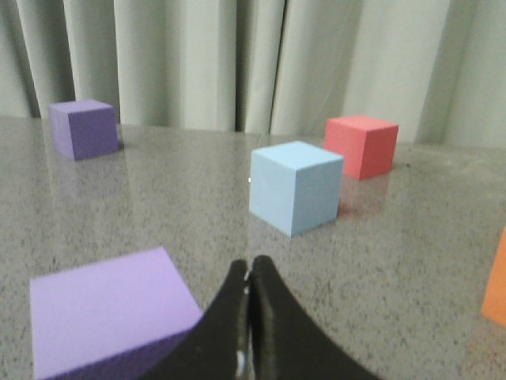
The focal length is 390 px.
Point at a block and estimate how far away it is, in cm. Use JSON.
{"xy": [296, 176], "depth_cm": 31.8}
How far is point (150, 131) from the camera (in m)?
0.63
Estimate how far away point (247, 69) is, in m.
0.62
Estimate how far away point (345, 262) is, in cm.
30.4
